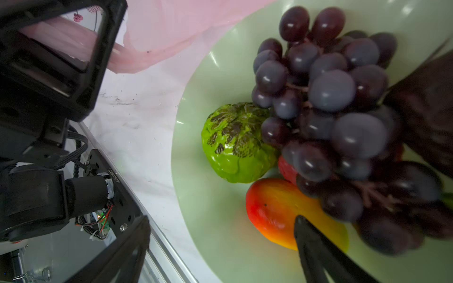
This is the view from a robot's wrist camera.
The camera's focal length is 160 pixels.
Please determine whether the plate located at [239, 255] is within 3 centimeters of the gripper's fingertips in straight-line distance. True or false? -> false
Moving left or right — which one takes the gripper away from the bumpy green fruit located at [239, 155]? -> left
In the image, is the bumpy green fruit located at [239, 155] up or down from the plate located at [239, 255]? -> up
